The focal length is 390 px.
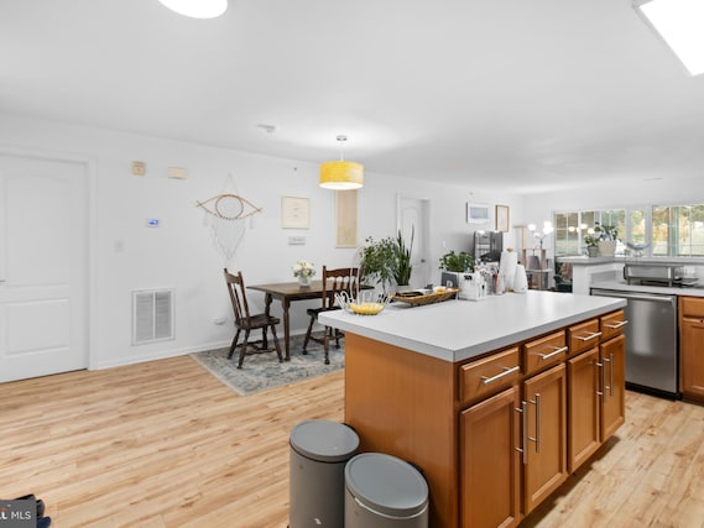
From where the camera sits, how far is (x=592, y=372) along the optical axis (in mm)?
2061

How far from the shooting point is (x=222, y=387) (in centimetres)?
328

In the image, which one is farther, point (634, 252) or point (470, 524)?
point (634, 252)

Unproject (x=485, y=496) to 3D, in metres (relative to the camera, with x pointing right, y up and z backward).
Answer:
(0.48, -0.84, -1.42)

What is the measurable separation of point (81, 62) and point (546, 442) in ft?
10.9

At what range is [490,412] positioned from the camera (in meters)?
1.44

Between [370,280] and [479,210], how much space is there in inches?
131

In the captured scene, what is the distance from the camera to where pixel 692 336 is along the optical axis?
2918mm

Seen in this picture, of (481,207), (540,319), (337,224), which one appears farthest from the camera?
(481,207)

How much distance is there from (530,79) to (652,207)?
6.37 m

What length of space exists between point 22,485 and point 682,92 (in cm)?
485

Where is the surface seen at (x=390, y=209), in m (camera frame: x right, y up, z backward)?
(0.61, 0.87, -6.27)

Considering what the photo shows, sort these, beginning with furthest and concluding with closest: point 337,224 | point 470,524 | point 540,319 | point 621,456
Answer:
point 337,224 > point 621,456 > point 540,319 > point 470,524

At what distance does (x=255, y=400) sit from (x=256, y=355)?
1230 mm

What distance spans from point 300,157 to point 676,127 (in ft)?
13.0

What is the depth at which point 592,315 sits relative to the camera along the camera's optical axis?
2.05m

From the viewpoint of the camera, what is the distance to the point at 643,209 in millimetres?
7436

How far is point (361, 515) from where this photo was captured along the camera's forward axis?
3.98ft

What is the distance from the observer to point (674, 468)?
7.00 ft

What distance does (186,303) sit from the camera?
4.26 m

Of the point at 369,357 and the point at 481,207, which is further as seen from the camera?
the point at 481,207

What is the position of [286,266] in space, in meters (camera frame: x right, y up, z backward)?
(-0.85, -0.03, -5.04)

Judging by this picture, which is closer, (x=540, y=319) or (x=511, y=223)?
(x=540, y=319)
